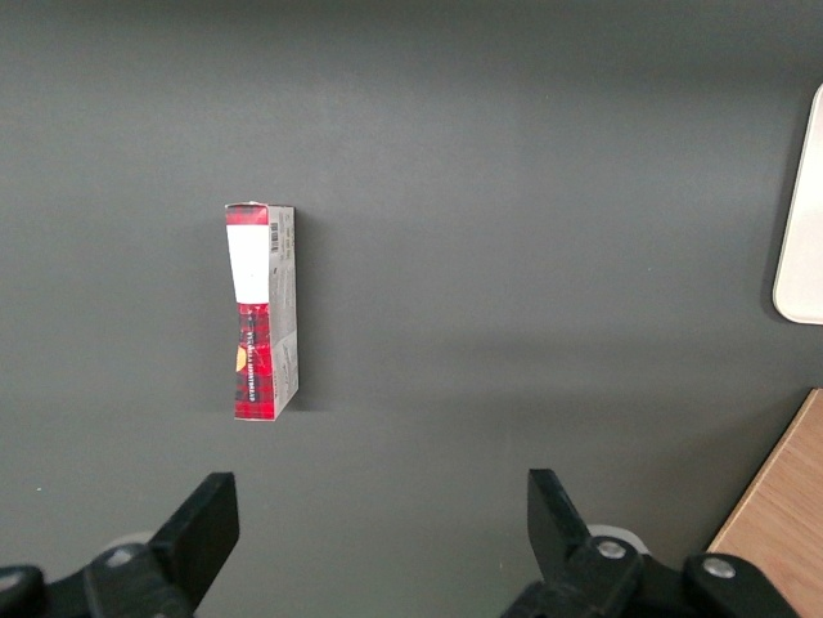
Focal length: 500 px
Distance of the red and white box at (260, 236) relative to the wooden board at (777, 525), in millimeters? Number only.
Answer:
594
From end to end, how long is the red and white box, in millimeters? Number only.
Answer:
199
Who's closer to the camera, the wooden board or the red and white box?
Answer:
red and white box
